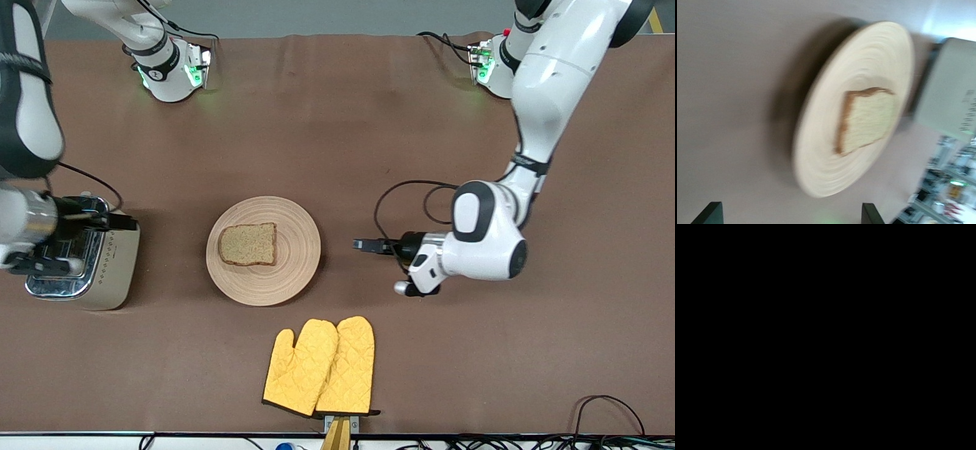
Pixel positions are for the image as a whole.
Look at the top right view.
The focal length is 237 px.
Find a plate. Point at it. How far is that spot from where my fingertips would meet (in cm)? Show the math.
Where the fingertips would meet: pixel (792, 216), depth ~ 16.4 cm
Plate: pixel (823, 161), depth ~ 39.2 cm
Forward = object depth - fingertip depth = 39.2 - 16.4 = 22.8 cm
Right of the fingertips ~ 3.7 cm
Down from the fingertips ~ -0.6 cm
Total distance = sqrt(forward**2 + right**2 + down**2) = sqrt(22.8**2 + 3.7**2 + (-0.6)**2) = 23.1 cm
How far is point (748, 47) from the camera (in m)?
0.232
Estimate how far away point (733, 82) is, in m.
0.237
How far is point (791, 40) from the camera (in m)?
0.267
